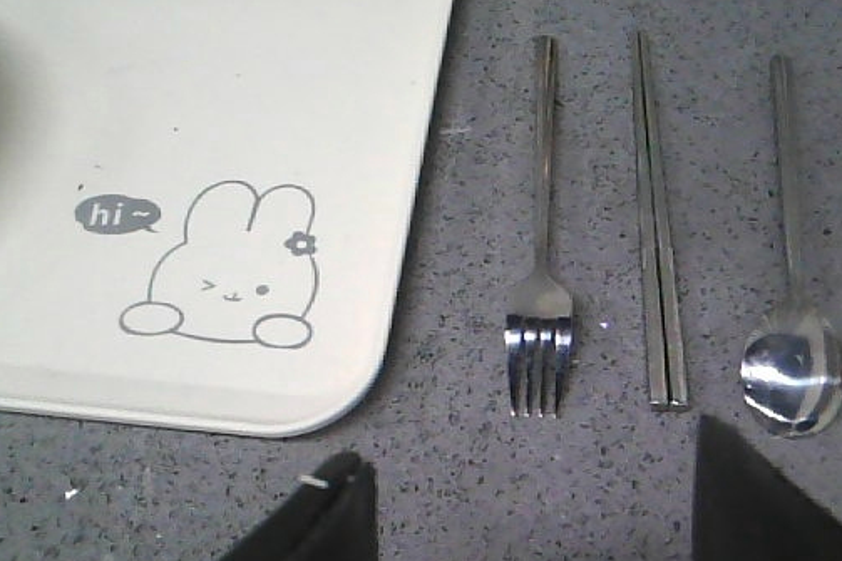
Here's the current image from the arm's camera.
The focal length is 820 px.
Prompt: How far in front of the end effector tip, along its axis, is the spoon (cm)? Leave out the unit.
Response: 17.5

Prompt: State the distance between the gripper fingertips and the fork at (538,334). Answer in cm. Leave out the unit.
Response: 18.3

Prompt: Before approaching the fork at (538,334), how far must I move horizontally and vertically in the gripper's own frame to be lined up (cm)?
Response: right: 0.1 and down: 5.2

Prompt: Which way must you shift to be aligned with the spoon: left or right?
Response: right

